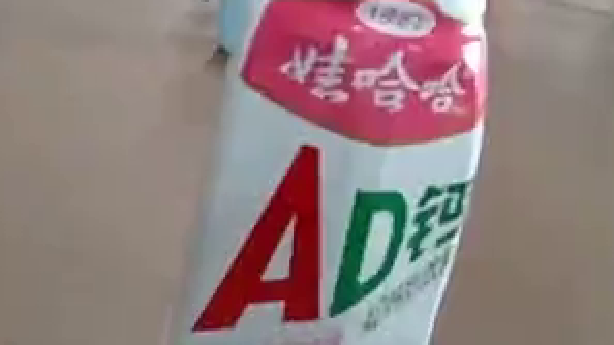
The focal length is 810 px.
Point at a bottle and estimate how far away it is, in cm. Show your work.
Location: (325, 220)
Endpoints: (213, 174), (463, 230)
Span in the image = √((463 - 213)² + (230 - 174)²) = 256 px
Physical span ≈ 5.6 cm
Depth = focal length · physical span / span in the image = 810 · 5.6 / 256 = 17.7 cm
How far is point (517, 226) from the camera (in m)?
0.46
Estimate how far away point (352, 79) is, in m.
0.16
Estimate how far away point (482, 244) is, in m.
0.43
